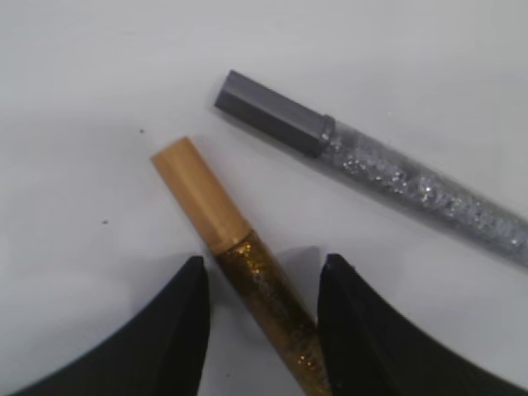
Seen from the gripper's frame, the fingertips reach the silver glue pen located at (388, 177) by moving 0.037 metres to the right, 0.026 metres up and 0.007 metres forward.
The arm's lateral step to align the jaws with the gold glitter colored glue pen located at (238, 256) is 0.006 metres to the left.
